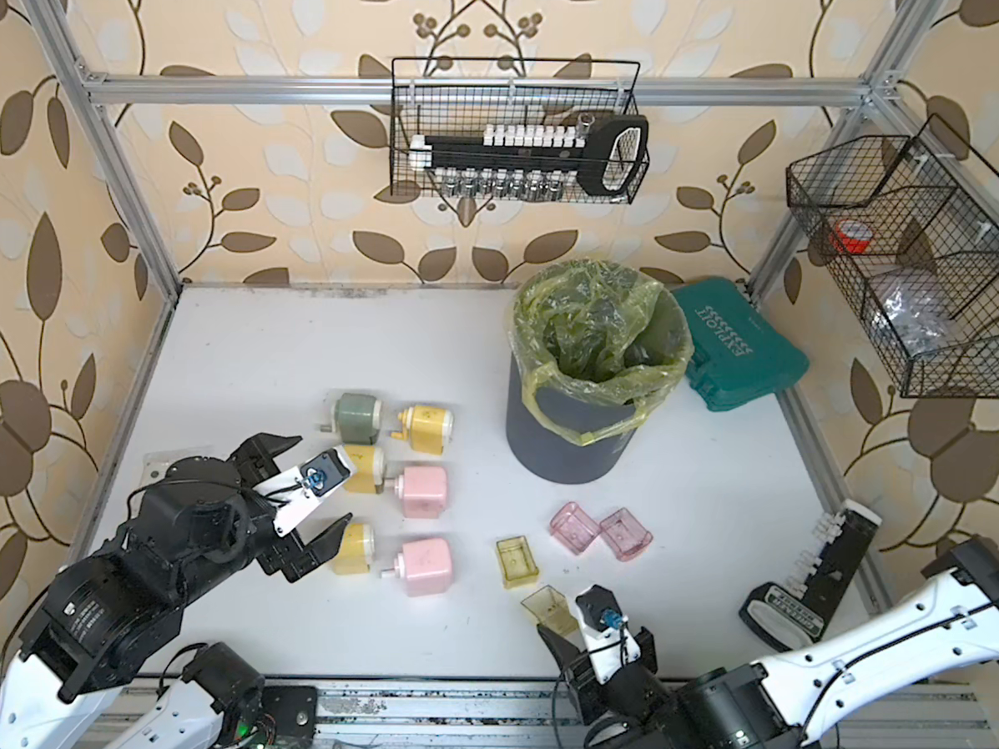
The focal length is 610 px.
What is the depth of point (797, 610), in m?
0.827
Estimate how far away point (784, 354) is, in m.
1.069
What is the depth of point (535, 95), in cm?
92.0
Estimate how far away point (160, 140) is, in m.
1.015
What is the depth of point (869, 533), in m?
0.899
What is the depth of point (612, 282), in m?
0.855
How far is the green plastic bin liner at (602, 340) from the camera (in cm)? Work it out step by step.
Actual span ~ 23.9 cm
Opposite edges: (570, 259), (635, 421)
Span in the image = sqrt((635 - 570)**2 + (421 - 259)**2) = 175 px
Depth = focal length * actual span / span in the image = 610 * 23.9 / 175 = 83.3 cm
